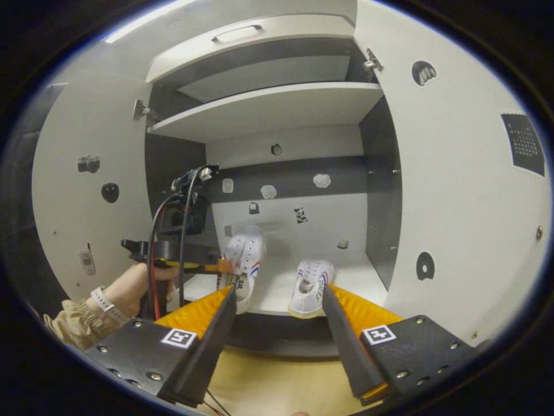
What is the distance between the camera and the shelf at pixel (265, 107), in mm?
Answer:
Somewhere near 338 mm.
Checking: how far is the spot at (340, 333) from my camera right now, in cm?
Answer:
The camera is 8.5 cm from the spot at (340, 333).
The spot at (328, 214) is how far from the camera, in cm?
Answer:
Close to 55.4 cm.
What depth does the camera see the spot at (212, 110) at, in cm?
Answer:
30.8 cm or so.
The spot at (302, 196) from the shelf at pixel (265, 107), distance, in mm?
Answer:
Looks like 316 mm.
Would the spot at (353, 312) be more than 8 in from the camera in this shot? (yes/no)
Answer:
No.
